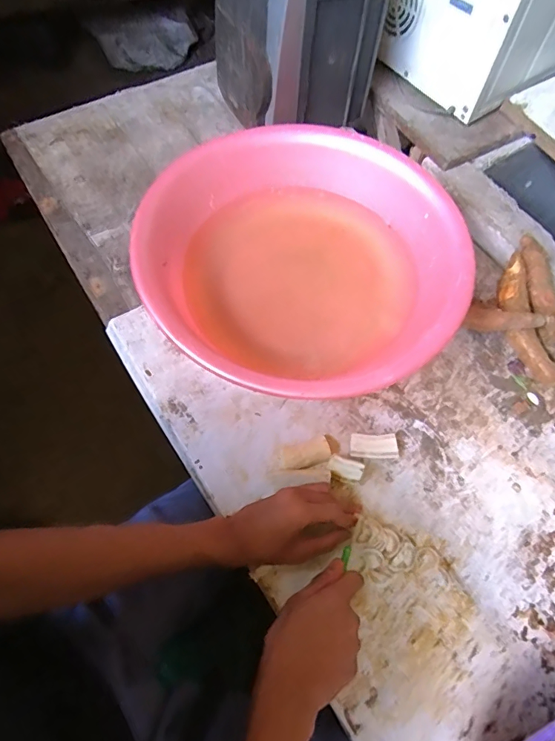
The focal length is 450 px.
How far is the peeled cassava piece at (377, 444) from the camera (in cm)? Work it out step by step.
Opposite edges: (349, 446), (398, 446)
Real span ≈ 6.0 cm
Apparent span = 398 - 349 = 49 px
Distance from the camera = focal length × real span / apparent span = 450 × 6.0 / 49 = 55.1 cm
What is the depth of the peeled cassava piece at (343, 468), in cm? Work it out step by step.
Opposite edges: (327, 463), (363, 474)
Real span ≈ 4.4 cm
Apparent span = √((363 - 327)² + (474 - 463)²) = 38 px
Distance from the camera = focal length × real span / apparent span = 450 × 4.4 / 38 = 52.1 cm
